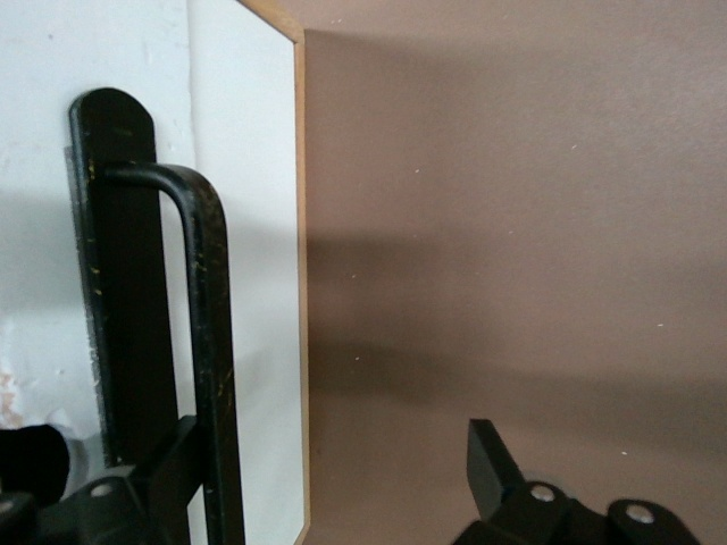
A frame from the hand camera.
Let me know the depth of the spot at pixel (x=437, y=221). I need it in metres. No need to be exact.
Looks like 0.26 metres.
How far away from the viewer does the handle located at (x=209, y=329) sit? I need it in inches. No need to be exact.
It's 5 inches away.
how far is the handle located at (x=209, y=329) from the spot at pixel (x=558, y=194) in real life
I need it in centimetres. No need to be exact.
They're about 20 centimetres apart.
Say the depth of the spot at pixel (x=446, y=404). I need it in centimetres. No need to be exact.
It's about 28 centimetres away.
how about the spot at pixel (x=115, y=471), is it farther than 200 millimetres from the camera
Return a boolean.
false
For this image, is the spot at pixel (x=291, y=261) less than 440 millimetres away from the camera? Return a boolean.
true
